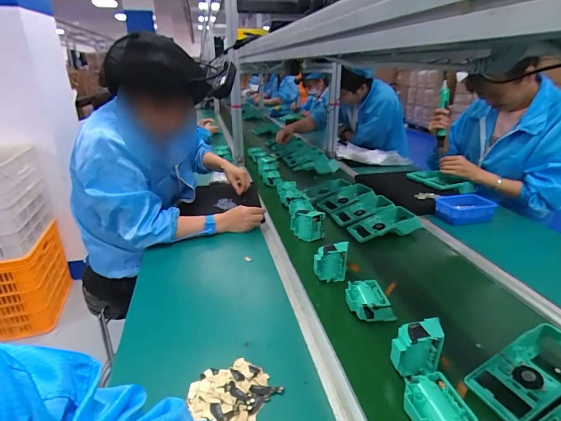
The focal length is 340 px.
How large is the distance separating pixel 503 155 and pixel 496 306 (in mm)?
777

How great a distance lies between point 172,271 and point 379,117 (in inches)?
57.10

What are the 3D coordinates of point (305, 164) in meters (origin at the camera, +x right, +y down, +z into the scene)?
(0.111, -0.203, 1.520)

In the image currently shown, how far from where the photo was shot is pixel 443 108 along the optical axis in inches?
48.84

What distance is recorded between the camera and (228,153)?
166.6cm

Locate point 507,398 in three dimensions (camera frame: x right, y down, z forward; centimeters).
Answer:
(30.4, 25.2, 45.8)

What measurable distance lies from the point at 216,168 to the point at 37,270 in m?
1.019

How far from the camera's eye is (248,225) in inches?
36.28

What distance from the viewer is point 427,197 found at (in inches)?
44.24

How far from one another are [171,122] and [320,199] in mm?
539

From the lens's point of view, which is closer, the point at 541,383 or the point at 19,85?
the point at 541,383

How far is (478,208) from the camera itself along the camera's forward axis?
99.5cm

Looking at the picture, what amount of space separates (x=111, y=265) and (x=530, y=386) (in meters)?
0.941

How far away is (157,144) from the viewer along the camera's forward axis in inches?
34.56

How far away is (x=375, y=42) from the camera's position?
0.332 m

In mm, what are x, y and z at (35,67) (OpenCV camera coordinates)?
(-1140, -665, 1590)

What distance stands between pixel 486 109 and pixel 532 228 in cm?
56.5

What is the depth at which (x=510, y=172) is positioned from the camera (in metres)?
1.232

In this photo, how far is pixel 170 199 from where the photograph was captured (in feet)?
3.090

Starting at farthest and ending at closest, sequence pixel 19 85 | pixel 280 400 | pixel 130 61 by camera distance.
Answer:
pixel 19 85, pixel 130 61, pixel 280 400

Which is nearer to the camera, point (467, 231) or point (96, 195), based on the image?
point (96, 195)

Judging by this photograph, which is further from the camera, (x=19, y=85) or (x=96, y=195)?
(x=19, y=85)

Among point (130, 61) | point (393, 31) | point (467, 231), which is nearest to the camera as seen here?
point (393, 31)
